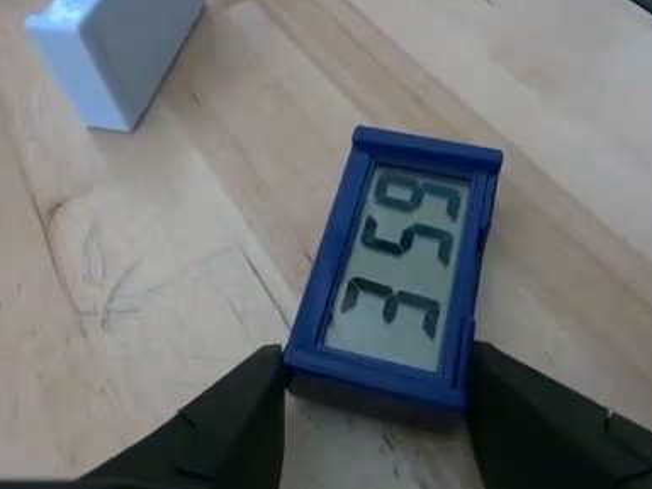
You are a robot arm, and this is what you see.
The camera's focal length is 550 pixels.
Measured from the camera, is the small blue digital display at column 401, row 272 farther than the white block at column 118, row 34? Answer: No
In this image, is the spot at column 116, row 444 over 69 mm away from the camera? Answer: Yes
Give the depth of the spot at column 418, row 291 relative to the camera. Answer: Approximately 108 mm
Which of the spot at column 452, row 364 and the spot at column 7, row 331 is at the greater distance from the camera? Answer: The spot at column 7, row 331
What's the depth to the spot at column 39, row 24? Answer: Approximately 132 mm
